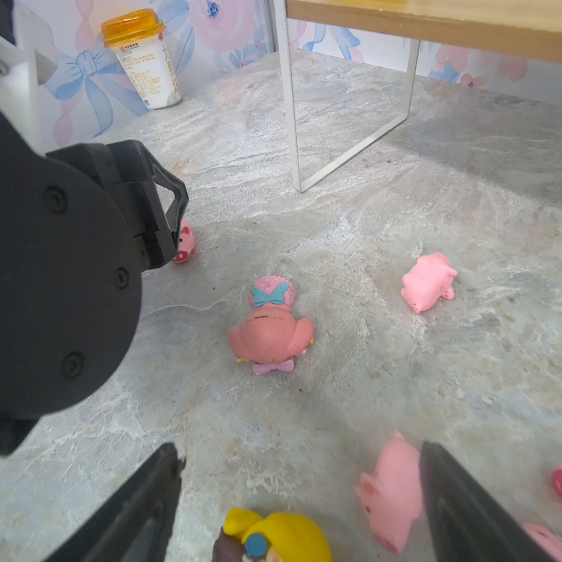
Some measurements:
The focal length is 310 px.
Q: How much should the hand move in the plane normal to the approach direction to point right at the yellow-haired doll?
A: left 1.1 centimeters; down 7.4 centimeters
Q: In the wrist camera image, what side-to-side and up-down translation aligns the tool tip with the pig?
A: right 4.2 centimeters; down 6.6 centimeters
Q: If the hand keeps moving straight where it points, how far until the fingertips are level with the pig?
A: approx. 3.5 centimeters
